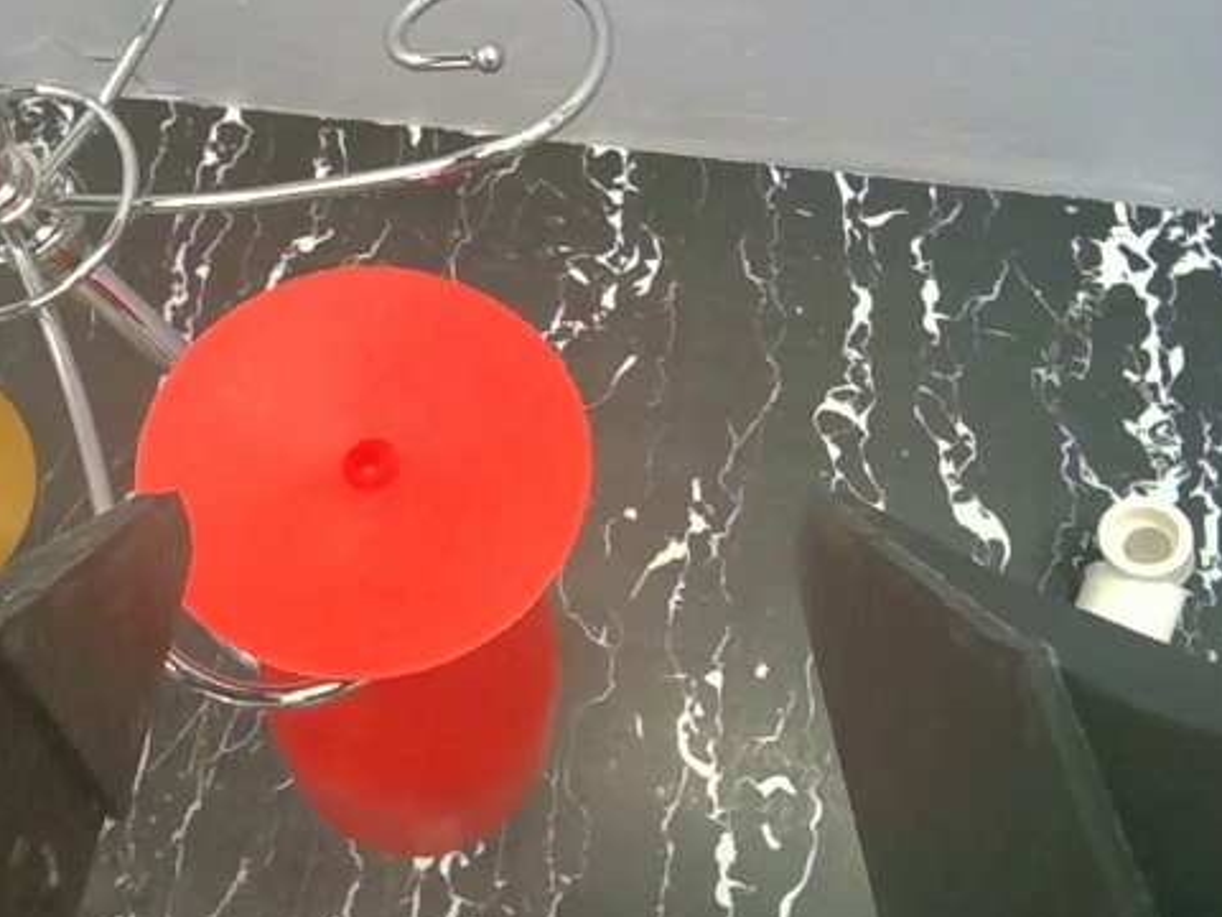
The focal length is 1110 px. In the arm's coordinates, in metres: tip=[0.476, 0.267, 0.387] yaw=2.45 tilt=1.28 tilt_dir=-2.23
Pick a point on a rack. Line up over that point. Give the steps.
Rack: at (26, 215)
Spot straight below the gripper: (510, 563)
Gap right in the image: about -0.100 m
Gap up in the image: about 0.080 m
Image right, in the arm's axes = (cos(yaw), sin(yaw)) = (cos(2.45), sin(2.45)) = (-0.770, 0.638)
Image up, in the arm's axes = (-sin(yaw), cos(yaw)) = (-0.638, -0.770)
Move = gap right * image right + gap up * image up = -0.100 * (-0.770, 0.638) + 0.080 * (-0.638, -0.770) = (0.026, -0.125) m
New position = tip + move = (0.476, 0.267) + (0.026, -0.125) = (0.502, 0.142) m
Distance to move = sqrt(0.026^2 + (-0.125)^2) = 0.128 m
Lined up before the move (within 0.02 m)? 0.128 >= 0.02, so no
